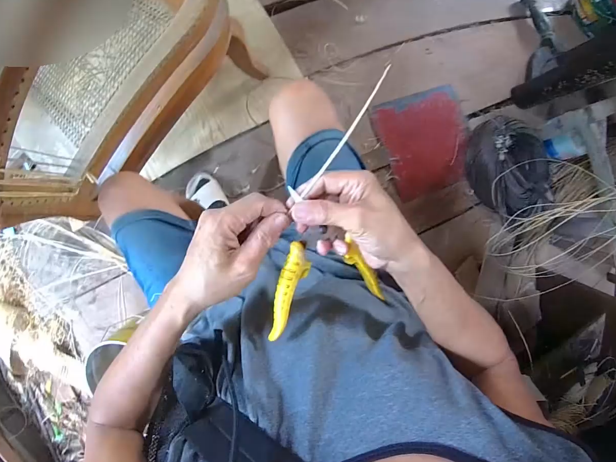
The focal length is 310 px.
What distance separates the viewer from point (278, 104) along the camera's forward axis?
1.451ft

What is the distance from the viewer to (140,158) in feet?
1.69

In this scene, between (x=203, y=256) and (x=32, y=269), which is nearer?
(x=203, y=256)

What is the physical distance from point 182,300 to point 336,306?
0.18m

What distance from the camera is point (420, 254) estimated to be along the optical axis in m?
0.29

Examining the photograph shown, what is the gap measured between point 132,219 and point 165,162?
51.7 cm

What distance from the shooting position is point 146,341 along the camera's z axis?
264 mm

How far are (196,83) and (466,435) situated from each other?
2.036 ft

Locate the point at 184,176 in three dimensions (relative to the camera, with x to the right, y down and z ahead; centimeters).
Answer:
(-37.1, -16.6, 88.5)

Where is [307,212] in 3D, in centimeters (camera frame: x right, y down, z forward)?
(0.0, -1.7, 28.8)

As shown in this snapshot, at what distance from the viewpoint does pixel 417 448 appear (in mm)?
168

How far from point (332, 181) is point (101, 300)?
3.277 feet

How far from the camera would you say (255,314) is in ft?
1.16

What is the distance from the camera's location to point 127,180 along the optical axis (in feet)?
1.48

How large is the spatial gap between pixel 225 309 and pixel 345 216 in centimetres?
24.4

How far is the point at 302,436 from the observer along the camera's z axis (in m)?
0.20

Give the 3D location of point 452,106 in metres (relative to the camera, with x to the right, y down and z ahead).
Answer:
(0.473, -0.398, 0.883)

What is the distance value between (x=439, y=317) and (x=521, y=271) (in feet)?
2.58

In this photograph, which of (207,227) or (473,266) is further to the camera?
(473,266)

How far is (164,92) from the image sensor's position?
17.02 inches
